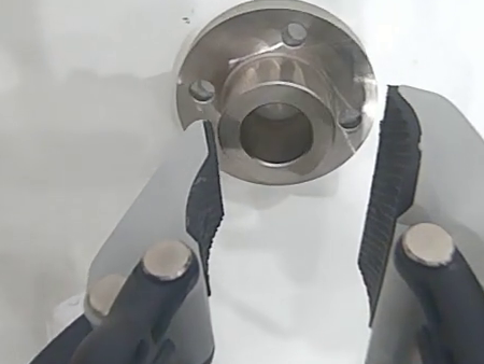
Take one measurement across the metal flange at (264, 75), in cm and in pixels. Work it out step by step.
Real size ≈ 4.8 cm
Endpoints: (216, 18), (339, 164)
Size in the image = √((339 − 216)² + (164 − 18)²) = 191 px
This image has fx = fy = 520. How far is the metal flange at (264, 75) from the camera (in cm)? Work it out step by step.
Distance = focal length × real size ÷ size in the image = 520 × 4.8 ÷ 191 = 13.1 cm
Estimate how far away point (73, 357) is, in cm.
7.4
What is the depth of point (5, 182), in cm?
16.3
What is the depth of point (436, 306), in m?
0.08
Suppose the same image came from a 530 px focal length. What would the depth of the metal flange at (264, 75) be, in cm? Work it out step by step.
Distance = focal length × real size ÷ size in the image = 530 × 4.8 ÷ 191 = 13.3 cm
